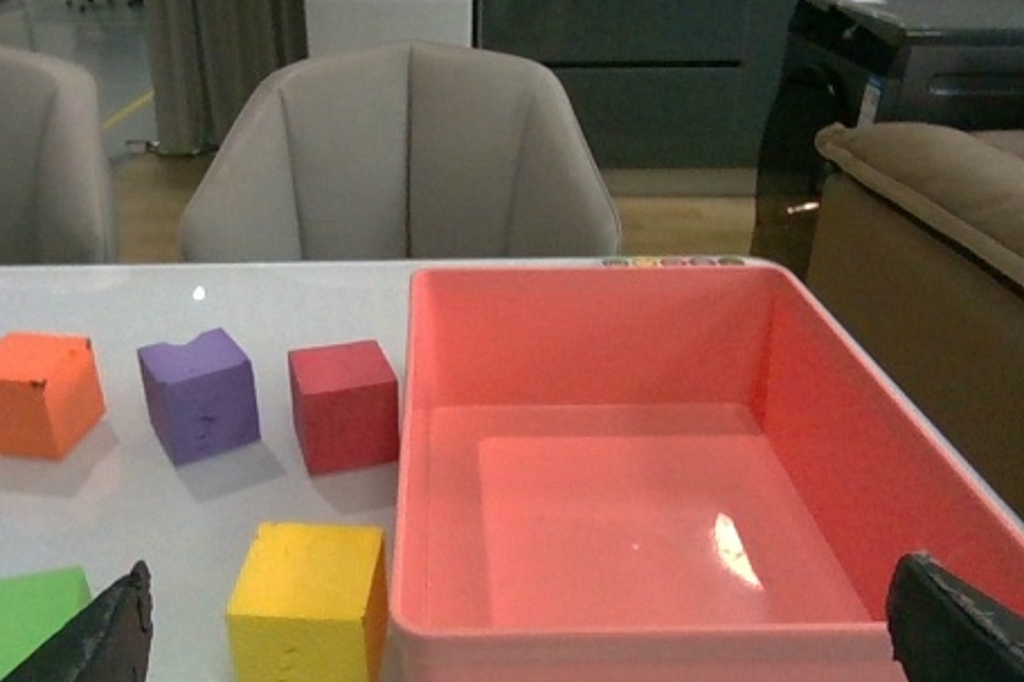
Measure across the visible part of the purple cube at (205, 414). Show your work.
Real span ≈ 7.3 cm
Edges: (189, 344), (215, 453)
Span in pixels = √((215 - 189)² + (453 - 344)²) = 112 px
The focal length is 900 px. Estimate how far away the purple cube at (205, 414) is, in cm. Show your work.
Distance = focal length · real span / span in pixels = 900 · 7.3 / 112 = 58.7 cm
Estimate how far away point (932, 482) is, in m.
0.394
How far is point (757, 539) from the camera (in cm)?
50.0
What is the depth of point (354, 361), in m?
0.567
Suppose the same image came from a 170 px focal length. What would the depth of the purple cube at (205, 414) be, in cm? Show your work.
Distance = focal length · real span / span in pixels = 170 · 7.3 / 112 = 11.1 cm
